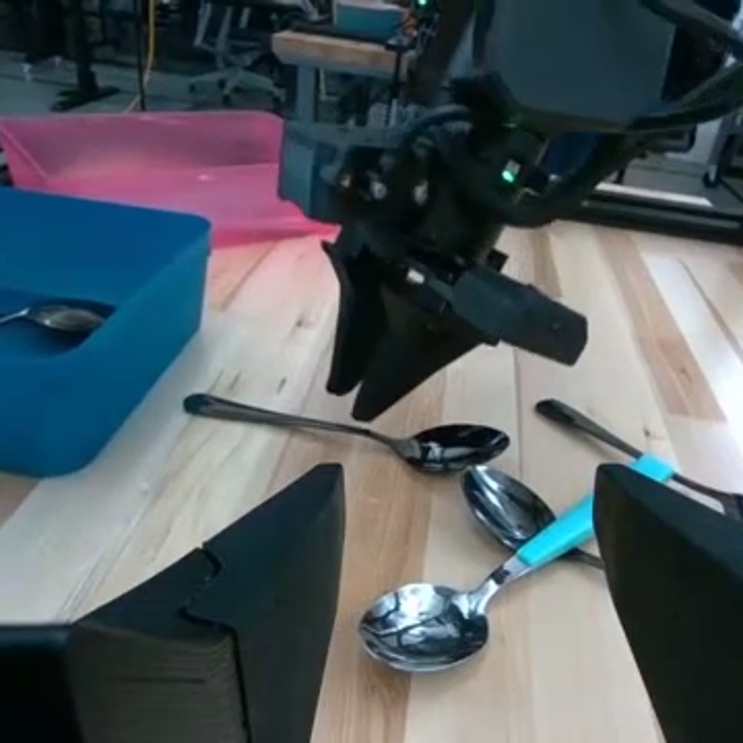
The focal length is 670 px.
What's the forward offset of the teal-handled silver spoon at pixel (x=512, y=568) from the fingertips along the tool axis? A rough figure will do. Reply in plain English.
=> Close to 133 millimeters.
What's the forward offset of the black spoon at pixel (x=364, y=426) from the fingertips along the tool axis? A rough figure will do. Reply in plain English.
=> Close to 232 millimeters.
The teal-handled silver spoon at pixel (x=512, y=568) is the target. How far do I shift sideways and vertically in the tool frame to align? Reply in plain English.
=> Move the gripper 32 millimeters to the right and 110 millimeters down.
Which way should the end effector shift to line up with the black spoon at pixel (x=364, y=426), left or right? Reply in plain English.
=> Confirmed: left.
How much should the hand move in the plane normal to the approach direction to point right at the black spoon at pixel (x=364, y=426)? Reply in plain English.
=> The sideways and vertical offset from the gripper's axis to the black spoon at pixel (x=364, y=426) is 35 millimeters to the left and 91 millimeters down.
